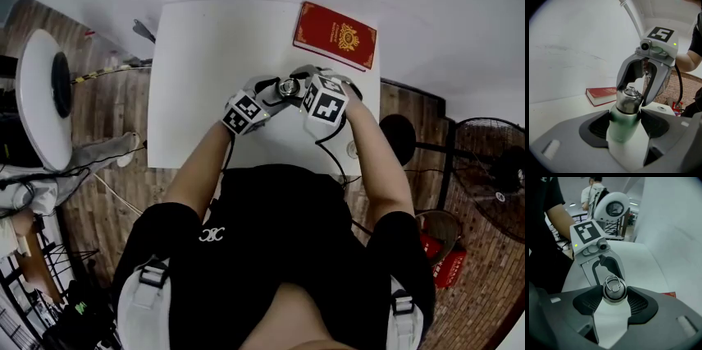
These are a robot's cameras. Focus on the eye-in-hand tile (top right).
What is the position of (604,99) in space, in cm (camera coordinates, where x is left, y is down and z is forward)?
(5.9, 7.1, 27.5)

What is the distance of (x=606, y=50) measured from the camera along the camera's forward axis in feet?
1.340

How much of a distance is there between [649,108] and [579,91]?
1.537 ft

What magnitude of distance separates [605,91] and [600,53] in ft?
1.043

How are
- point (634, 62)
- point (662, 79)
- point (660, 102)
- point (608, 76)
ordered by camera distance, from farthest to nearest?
point (660, 102)
point (608, 76)
point (634, 62)
point (662, 79)

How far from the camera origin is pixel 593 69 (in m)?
0.377

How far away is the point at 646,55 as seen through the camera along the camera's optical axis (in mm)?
93

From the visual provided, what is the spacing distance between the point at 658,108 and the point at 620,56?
664 mm

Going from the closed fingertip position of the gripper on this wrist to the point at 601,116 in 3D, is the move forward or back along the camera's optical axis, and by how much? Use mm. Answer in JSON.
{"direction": "back", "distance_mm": 22}

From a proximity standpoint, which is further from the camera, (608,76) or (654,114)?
(608,76)

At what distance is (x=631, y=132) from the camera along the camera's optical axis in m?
0.094

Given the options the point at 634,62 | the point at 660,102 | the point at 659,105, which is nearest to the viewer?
the point at 634,62

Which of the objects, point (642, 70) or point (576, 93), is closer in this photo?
point (642, 70)

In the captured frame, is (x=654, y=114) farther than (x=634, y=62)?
No

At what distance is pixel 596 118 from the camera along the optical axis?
0.075 meters

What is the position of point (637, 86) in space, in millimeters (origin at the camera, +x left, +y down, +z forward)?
(-531, 5, 1130)

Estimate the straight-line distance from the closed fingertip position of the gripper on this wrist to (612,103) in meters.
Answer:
0.198

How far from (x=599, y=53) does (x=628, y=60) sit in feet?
1.194

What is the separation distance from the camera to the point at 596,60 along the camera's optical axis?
37.1 centimetres

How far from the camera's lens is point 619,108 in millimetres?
96

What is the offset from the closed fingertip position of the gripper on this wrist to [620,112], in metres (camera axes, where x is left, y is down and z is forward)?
(0.016, -0.001, -0.014)

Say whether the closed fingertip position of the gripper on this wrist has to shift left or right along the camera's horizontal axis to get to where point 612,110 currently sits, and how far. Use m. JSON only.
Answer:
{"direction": "left", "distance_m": 0.031}

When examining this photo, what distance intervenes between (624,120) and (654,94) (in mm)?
74

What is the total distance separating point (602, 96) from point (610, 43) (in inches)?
19.38

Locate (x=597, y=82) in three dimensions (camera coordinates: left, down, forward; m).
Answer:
(0.154, -0.030, 0.430)

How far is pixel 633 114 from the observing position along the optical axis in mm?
90

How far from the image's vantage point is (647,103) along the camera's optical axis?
0.073m
